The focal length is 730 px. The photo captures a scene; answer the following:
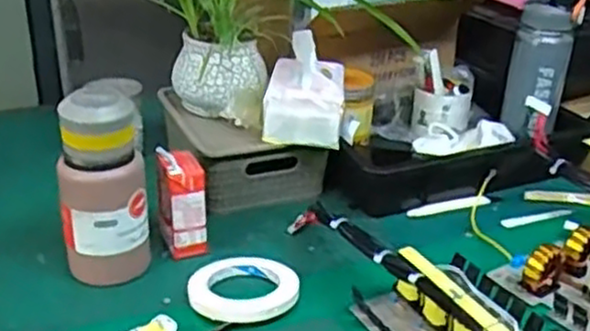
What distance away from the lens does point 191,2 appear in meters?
0.94

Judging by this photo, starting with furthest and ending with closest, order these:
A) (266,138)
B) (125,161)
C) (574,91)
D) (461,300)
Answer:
(574,91) → (266,138) → (125,161) → (461,300)

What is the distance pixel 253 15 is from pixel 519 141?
385 mm

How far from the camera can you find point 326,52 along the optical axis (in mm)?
1091

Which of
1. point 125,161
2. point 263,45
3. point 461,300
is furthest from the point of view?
point 263,45

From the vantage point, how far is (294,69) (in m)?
0.94

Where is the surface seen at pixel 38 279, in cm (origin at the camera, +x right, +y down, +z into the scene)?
(-27.7, 12.3, 78.2)

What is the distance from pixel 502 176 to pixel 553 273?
0.762 ft

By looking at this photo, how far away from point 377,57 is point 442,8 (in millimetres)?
126

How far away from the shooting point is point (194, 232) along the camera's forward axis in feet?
2.70

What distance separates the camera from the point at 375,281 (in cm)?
78.7

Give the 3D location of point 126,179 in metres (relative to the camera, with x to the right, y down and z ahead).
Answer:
(-0.173, 0.015, 0.748)

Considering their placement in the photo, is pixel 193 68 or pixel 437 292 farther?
pixel 193 68

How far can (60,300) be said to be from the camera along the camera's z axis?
2.448 feet

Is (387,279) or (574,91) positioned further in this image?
(574,91)

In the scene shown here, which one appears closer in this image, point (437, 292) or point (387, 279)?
point (437, 292)

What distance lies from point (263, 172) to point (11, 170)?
33.3 cm

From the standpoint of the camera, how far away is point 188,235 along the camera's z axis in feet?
2.69

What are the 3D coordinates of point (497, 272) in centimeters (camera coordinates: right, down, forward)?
(22.1, 11.6, 80.1)

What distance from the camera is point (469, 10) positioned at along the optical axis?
116.7cm

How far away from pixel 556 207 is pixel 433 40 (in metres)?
0.38

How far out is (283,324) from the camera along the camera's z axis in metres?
0.72

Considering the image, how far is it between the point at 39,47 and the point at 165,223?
54.6cm
